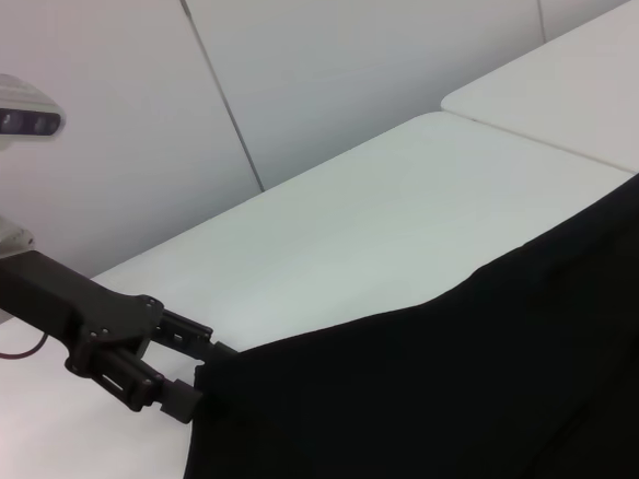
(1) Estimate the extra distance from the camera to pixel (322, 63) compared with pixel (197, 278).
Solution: 148 mm
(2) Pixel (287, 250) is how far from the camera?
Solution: 561 mm
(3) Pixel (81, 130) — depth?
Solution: 662 mm
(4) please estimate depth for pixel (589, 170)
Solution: 514 mm
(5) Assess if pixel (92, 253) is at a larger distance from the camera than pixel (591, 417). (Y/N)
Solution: Y
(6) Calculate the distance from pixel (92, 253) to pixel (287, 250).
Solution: 257 mm
